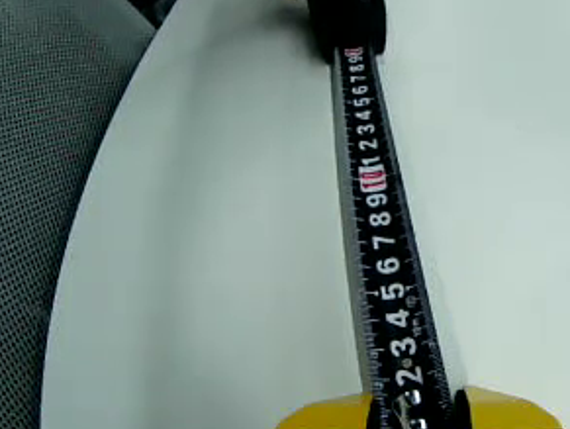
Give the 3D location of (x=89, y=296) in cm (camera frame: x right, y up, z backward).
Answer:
(-10.3, -4.1, -19.4)

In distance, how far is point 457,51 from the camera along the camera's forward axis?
213 millimetres

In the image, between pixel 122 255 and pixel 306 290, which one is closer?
pixel 306 290

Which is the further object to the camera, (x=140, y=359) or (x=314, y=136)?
(x=314, y=136)

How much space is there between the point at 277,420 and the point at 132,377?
0.069 metres

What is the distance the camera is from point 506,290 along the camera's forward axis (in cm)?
13.1

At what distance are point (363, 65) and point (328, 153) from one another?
0.181 feet

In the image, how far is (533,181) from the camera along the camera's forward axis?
152 mm

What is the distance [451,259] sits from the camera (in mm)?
146

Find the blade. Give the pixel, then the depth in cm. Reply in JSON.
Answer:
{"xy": [380, 228], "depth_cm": 15.1}

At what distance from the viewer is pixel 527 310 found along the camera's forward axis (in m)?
0.125

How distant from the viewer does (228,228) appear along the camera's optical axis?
0.617 ft

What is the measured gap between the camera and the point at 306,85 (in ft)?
0.761

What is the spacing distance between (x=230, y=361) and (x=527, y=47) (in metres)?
0.229

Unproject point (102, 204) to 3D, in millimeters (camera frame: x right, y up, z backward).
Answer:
(-109, 5, -230)

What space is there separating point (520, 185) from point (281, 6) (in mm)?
241

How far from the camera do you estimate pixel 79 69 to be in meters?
0.304

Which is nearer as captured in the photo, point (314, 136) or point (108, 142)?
point (314, 136)
